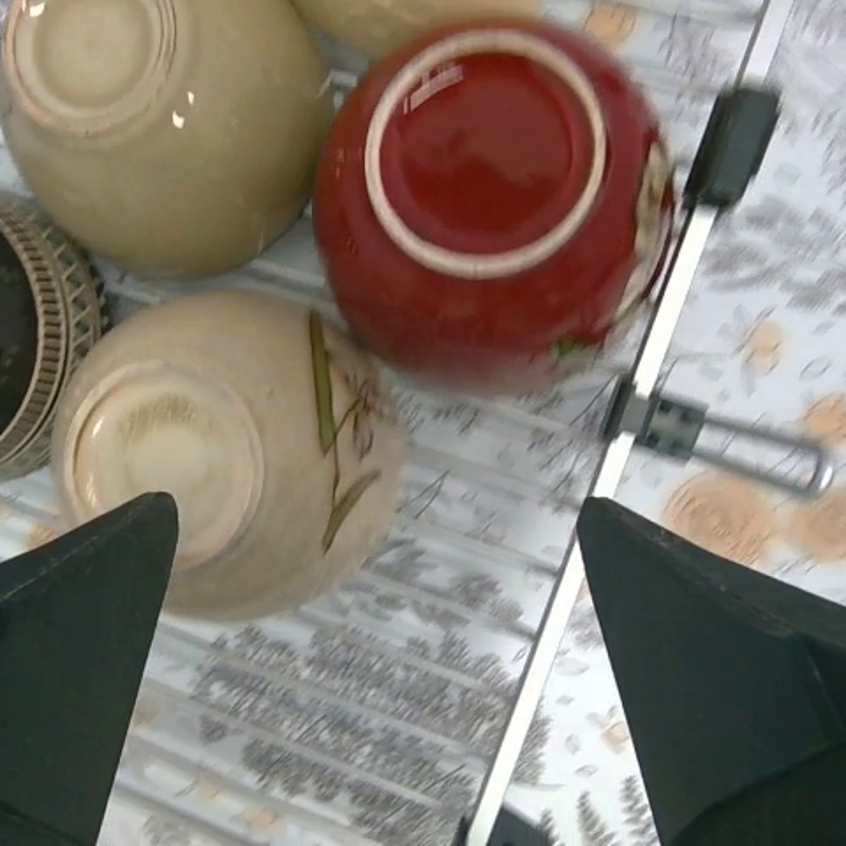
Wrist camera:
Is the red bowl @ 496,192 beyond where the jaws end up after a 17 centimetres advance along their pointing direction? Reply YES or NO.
NO
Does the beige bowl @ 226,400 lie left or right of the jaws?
left
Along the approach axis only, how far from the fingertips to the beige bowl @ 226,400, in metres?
0.043 metres
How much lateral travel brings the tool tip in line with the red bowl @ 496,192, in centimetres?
2.9 centimetres to the right
